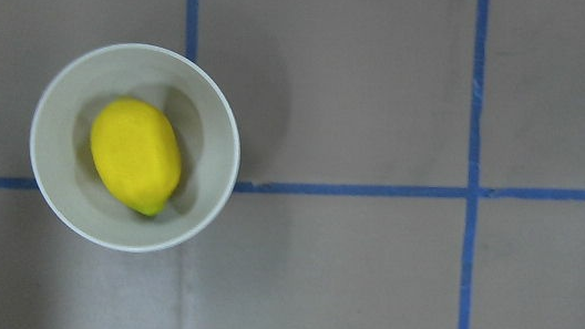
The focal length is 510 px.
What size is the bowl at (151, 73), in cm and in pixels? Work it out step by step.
Real size ~ 14.9 cm
Edge pixels: (59, 73), (210, 223)
Size in the image = sqrt((210 - 59)**2 + (223 - 73)**2) = 213 px
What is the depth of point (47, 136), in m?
0.38
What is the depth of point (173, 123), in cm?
43.4
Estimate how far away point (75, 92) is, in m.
0.38
